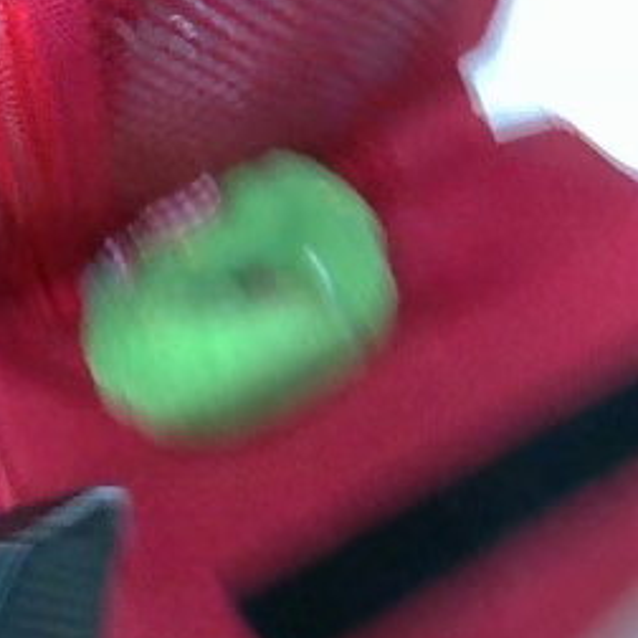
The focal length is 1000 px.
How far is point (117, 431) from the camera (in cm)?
19.6
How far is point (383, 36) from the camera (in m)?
0.210
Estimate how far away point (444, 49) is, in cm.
22.5
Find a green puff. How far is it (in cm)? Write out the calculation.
Pixel: (246, 315)
Edge pixels: (114, 409), (370, 210)
Apparent span = √((370 − 114)² + (409 − 210)²) = 324 px
Physical span ≈ 6.9 cm
Depth = focal length × physical span ÷ apparent span = 1000 × 6.9 ÷ 324 = 21.3 cm
